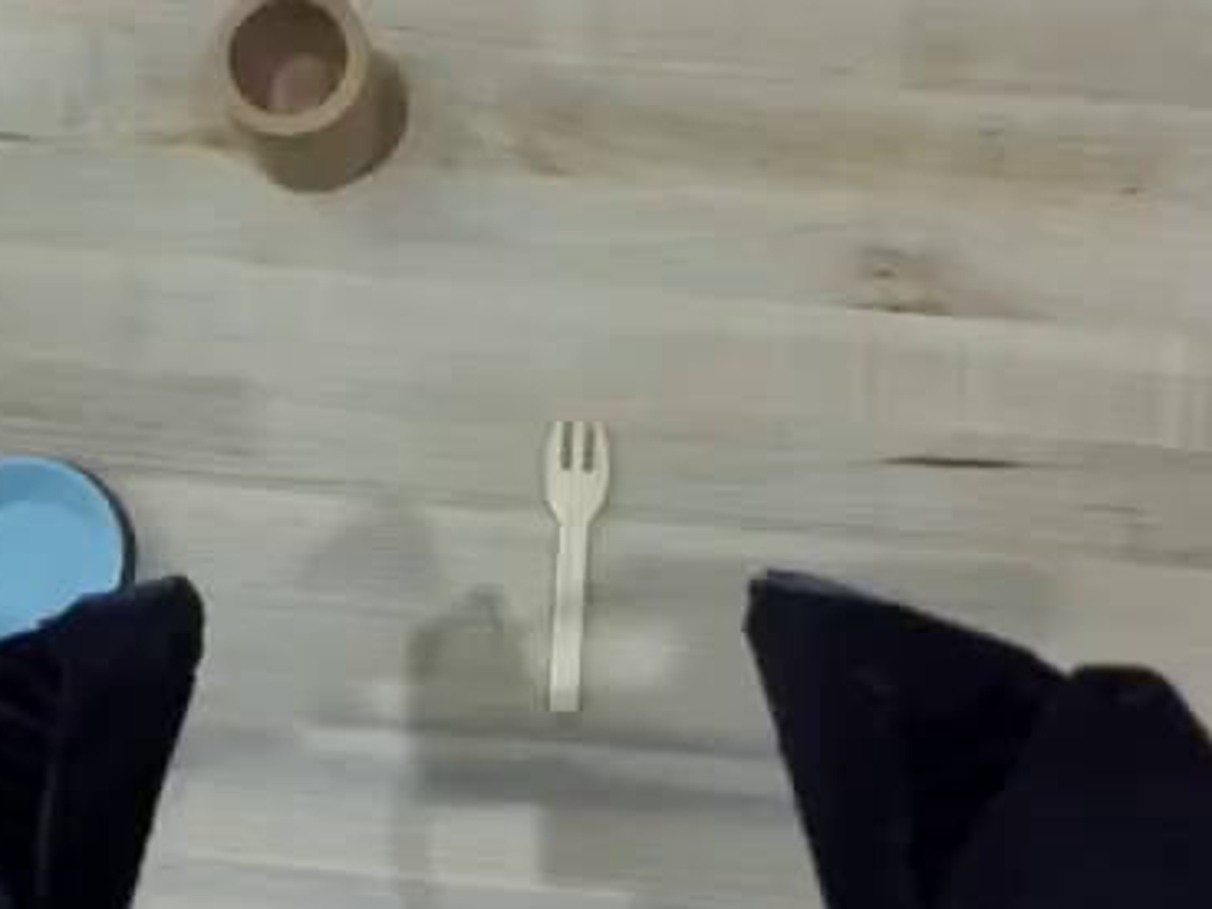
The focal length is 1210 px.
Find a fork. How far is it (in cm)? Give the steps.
Pixel: (578, 452)
Edge pixels: (576, 423), (576, 706)
Size in the image = 706 - 423 = 283 px
True size ≈ 11.1 cm
Distance from the camera = focal length * true size / size in the image = 1210 * 11.1 / 283 = 47.5 cm
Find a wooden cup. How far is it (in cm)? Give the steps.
Pixel: (307, 90)
Edge pixels: (239, 131), (368, 40)
Size in the image = sqrt((368 - 239)^2 + (131 - 40)^2) = 158 px
True size ≈ 5.7 cm
Distance from the camera = focal length * true size / size in the image = 1210 * 5.7 / 158 = 43.7 cm
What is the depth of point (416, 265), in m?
0.484
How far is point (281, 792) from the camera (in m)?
0.470
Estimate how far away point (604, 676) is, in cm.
46.9
